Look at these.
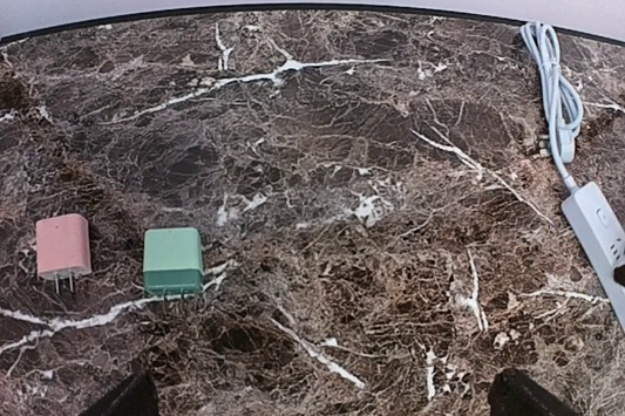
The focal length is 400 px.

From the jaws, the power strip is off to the right as seen in the photo.
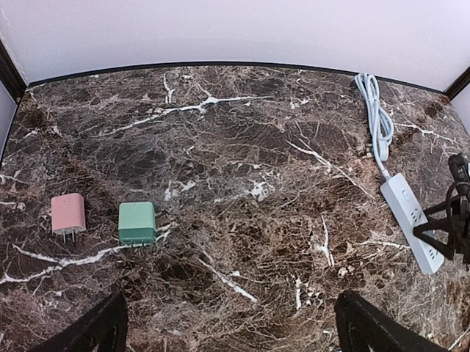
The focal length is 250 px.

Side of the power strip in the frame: right.
